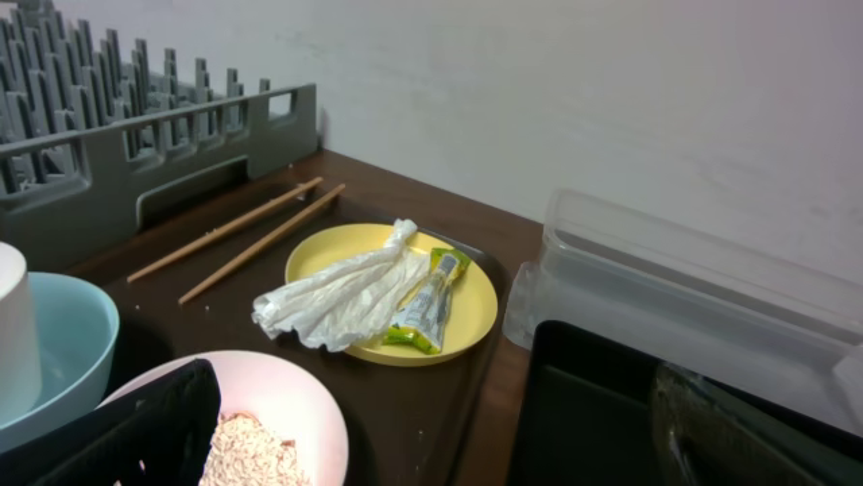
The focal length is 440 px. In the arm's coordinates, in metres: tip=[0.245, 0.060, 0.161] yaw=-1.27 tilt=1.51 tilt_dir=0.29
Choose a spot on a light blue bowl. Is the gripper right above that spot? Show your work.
Light blue bowl: at (76, 309)
Going straight down, the gripper lands: below the image
Gap right in the image ~ -0.194 m
Gap up in the image ~ 0.143 m
Image right, in the arm's axes = (cos(yaw), sin(yaw)) = (cos(-1.27), sin(-1.27)) = (0.296, -0.955)
Image up, in the arm's axes = (-sin(yaw), cos(yaw)) = (0.955, 0.296)
Move = gap right * image right + gap up * image up = -0.194 * (0.296, -0.955) + 0.143 * (0.955, 0.296) = (0.079, 0.228) m
Goal = tip + move = (0.245, 0.060) + (0.079, 0.228) = (0.324, 0.288) m
Length of the move = sqrt(0.079**2 + 0.228**2) = 0.241 m
Lined up (within 0.02 m)? 0.241 >= 0.02, so no
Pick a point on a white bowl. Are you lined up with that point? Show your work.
White bowl: at (267, 386)
Going straight down, the gripper lands: below the image
Gap right in the image ~ -0.070 m
Gap up in the image ~ 0.115 m
Image right, in the arm's axes = (cos(yaw), sin(yaw)) = (cos(-1.27), sin(-1.27)) = (0.296, -0.955)
Image up, in the arm's axes = (-sin(yaw), cos(yaw)) = (0.955, 0.296)
Move = gap right * image right + gap up * image up = -0.070 * (0.296, -0.955) + 0.115 * (0.955, 0.296) = (0.089, 0.101) m
Goal = tip + move = (0.245, 0.060) + (0.089, 0.101) = (0.334, 0.161) m
Length of the move = sqrt(0.089**2 + 0.101**2) = 0.135 m
Lined up (within 0.02 m)? 0.135 >= 0.02, so no
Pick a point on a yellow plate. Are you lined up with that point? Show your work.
Yellow plate: at (348, 240)
Going straight down, the gripper lands: below the image
Gap right in the image ~ -0.055 m
Gap up in the image ~ 0.315 m
Image right, in the arm's axes = (cos(yaw), sin(yaw)) = (cos(-1.27), sin(-1.27)) = (0.296, -0.955)
Image up, in the arm's axes = (-sin(yaw), cos(yaw)) = (0.955, 0.296)
Move = gap right * image right + gap up * image up = -0.055 * (0.296, -0.955) + 0.315 * (0.955, 0.296) = (0.285, 0.146) m
Goal = tip + move = (0.245, 0.060) + (0.285, 0.146) = (0.530, 0.206) m
Length of the move = sqrt(0.285**2 + 0.146**2) = 0.320 m
Lined up (within 0.02 m)? 0.320 >= 0.02, so no
